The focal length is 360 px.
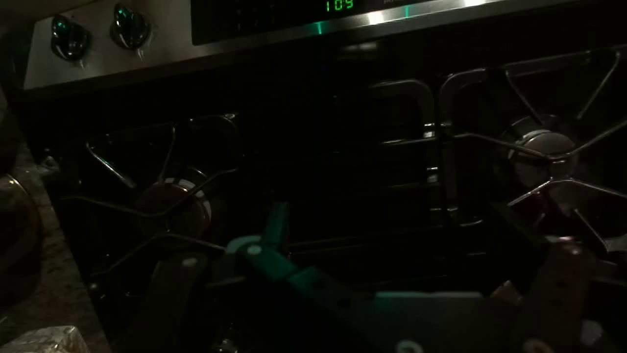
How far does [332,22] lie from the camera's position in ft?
1.189

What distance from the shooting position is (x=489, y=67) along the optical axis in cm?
37.7

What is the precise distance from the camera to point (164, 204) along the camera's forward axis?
0.452 m

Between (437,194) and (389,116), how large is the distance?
0.349 feet

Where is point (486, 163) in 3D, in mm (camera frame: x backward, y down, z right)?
(-423, -18, 201)

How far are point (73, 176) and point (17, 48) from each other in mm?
157

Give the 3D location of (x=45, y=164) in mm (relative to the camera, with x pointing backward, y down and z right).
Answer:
(-451, -17, -339)

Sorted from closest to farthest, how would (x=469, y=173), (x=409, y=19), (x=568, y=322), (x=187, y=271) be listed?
1. (x=568, y=322)
2. (x=187, y=271)
3. (x=409, y=19)
4. (x=469, y=173)

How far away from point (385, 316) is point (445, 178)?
359mm

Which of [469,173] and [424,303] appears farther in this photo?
[469,173]

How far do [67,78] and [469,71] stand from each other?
44.3 centimetres

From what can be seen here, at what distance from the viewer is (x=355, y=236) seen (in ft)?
1.414

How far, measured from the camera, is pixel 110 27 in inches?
15.44

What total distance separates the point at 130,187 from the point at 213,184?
4.21 inches

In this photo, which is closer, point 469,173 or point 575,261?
point 575,261

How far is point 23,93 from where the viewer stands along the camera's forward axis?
422 mm

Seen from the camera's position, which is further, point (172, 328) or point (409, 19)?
point (409, 19)

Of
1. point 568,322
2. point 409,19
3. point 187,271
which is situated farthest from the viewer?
point 409,19

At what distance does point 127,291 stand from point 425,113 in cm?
44.2

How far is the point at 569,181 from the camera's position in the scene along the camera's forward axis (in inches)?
14.73

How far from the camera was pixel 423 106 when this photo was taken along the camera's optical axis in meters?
0.392

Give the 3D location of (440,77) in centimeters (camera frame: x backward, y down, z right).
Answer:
(-38.4, -10.7, 13.4)

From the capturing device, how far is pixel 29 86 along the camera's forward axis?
415 mm
